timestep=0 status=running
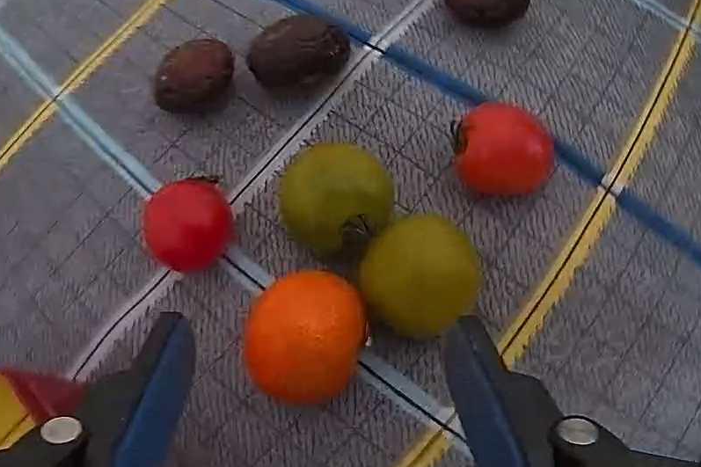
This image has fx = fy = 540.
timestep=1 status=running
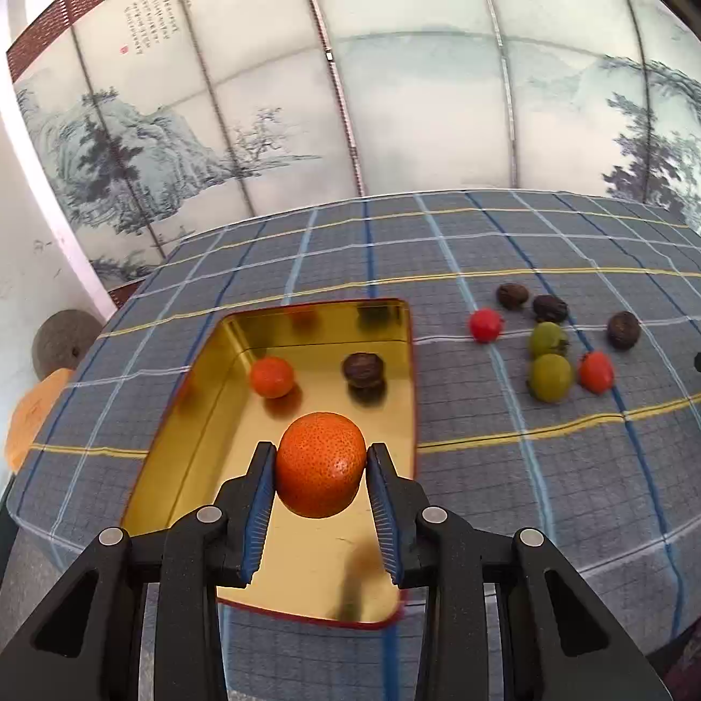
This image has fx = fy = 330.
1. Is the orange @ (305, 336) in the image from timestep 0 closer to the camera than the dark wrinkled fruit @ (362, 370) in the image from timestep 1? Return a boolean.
True
